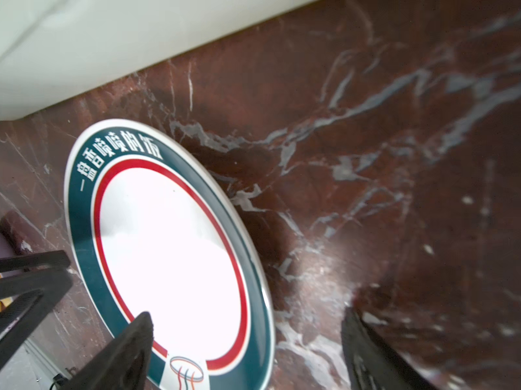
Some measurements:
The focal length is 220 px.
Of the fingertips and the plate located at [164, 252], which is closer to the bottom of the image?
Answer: the fingertips
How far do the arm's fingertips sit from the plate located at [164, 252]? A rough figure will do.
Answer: 0.07 m
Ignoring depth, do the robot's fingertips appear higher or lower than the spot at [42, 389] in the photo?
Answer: higher
